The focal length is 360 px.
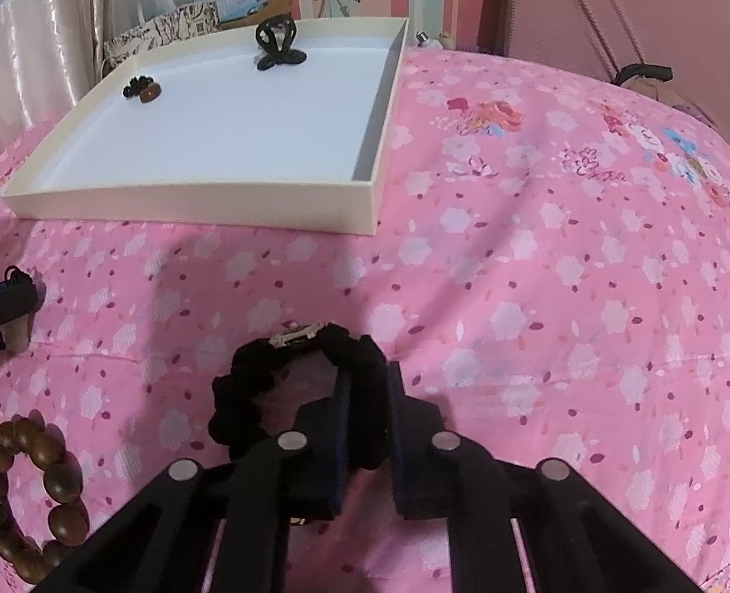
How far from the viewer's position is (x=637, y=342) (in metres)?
0.13

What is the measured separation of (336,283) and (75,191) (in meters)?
0.18

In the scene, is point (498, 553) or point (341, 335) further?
point (341, 335)

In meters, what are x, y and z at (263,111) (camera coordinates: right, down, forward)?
(-0.075, -0.136, 0.233)

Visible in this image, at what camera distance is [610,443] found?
0.11 m

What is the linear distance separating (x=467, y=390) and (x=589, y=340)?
0.195 ft

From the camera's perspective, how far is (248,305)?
0.15 meters

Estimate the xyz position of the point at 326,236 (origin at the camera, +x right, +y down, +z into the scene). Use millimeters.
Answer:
(-19, -29, 170)

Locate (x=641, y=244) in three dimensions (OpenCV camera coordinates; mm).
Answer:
(149, -26, 149)

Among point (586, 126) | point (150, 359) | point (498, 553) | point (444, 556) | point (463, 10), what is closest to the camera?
point (498, 553)

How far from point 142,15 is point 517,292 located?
89.6 centimetres

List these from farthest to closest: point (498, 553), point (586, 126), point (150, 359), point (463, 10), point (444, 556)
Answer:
point (463, 10), point (586, 126), point (150, 359), point (444, 556), point (498, 553)

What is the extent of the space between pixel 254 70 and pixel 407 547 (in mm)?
363

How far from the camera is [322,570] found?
0.10 m

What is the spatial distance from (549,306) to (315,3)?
971 millimetres

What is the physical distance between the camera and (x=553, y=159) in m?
0.18

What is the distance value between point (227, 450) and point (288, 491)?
6.9 cm

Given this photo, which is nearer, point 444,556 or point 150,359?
point 444,556

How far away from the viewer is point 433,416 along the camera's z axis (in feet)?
0.29

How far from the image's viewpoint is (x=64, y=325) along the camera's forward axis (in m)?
0.15

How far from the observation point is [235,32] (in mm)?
274

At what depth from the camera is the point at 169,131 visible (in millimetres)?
235

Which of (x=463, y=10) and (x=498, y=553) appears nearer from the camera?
(x=498, y=553)
